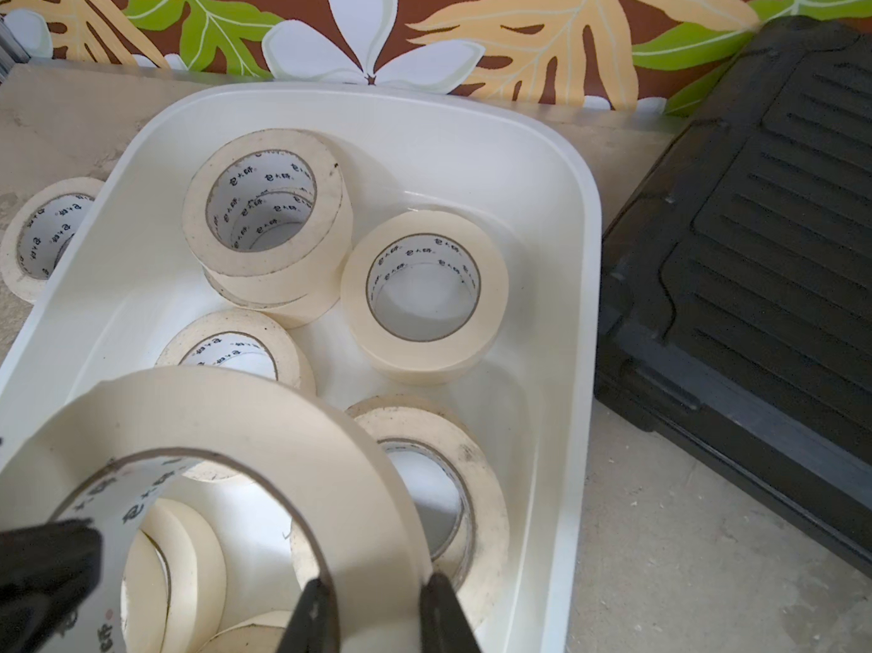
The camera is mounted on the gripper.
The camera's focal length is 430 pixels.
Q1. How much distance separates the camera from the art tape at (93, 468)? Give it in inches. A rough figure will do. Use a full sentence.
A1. The art tape at (93, 468) appears at a camera distance of 4 in.

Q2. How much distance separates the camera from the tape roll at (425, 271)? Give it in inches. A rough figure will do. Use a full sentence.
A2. The tape roll at (425, 271) appears at a camera distance of 13 in.

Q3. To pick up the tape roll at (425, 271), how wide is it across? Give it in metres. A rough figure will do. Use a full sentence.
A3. The real-world width of the tape roll at (425, 271) is close to 0.12 m.

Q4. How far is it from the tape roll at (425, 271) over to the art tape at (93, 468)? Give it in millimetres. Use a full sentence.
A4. The direct distance between the tape roll at (425, 271) and the art tape at (93, 468) works out to 280 mm.

